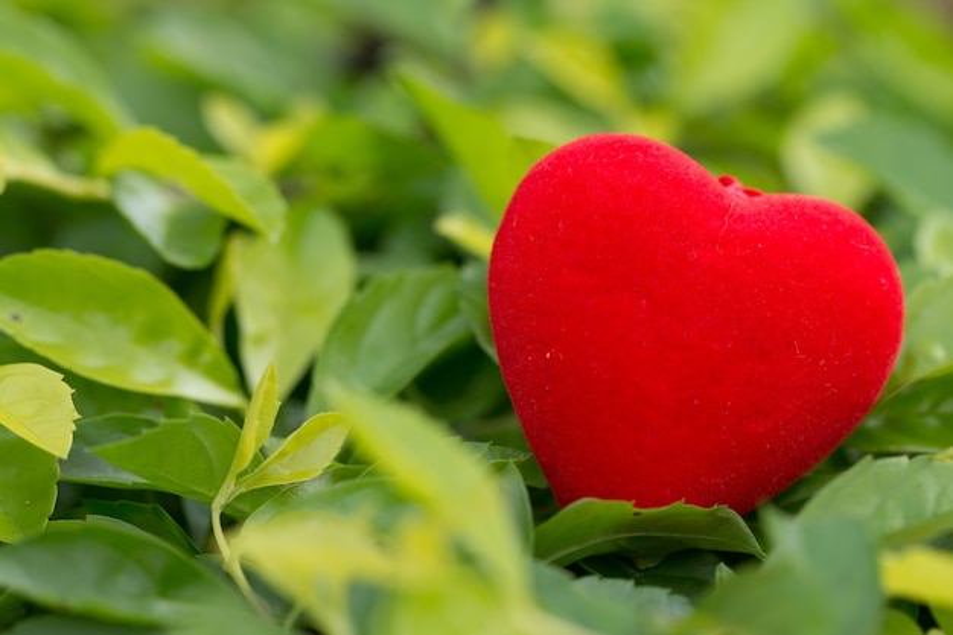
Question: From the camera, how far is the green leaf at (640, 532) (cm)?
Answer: 17.4

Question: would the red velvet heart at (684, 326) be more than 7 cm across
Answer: Nope

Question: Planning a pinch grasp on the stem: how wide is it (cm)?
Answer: 0.1

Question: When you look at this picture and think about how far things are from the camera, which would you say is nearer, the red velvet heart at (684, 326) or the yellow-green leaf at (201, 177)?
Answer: red velvet heart

